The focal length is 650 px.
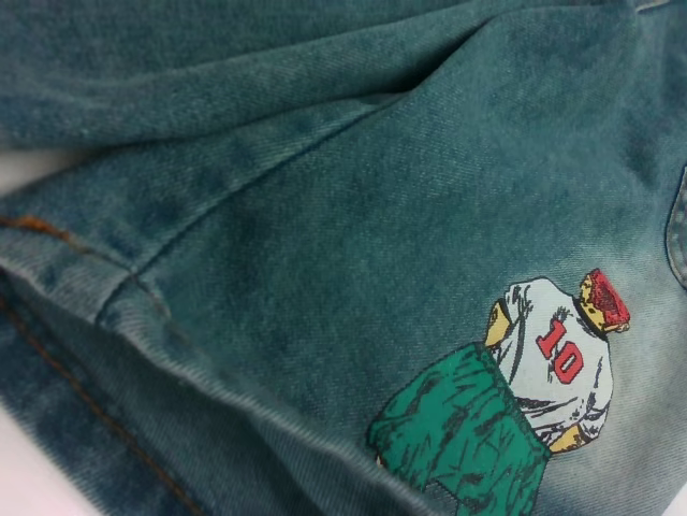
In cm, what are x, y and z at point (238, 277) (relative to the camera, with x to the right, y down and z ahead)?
(-2.5, 0.4, 16.8)

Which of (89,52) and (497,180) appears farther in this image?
(497,180)

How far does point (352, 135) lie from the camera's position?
0.622 ft

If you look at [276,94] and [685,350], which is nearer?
[276,94]

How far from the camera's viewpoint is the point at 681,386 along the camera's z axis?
0.906ft

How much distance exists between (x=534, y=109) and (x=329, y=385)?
138 mm

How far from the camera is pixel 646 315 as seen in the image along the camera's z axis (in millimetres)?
277

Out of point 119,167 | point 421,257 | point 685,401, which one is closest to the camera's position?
point 119,167

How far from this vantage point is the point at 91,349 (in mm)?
142

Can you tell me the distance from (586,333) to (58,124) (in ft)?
0.642

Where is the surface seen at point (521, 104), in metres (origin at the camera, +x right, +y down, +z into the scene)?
(0.068, -0.058, 0.241)

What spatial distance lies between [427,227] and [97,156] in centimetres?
10.2

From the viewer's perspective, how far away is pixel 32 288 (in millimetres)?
139

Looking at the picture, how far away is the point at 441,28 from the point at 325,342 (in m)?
0.111

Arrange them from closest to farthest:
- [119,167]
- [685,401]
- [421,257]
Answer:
[119,167] → [421,257] → [685,401]

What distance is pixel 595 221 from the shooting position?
269 mm

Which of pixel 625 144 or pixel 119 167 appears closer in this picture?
pixel 119 167

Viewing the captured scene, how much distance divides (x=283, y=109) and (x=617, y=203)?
16.8cm

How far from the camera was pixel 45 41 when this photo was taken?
0.159m

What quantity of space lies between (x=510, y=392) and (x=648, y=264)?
113 millimetres

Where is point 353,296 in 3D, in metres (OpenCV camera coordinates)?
(0.005, 0.010, 0.187)

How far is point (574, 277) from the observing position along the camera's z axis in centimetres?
25.4

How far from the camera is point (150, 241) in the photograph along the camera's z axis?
5.94 inches
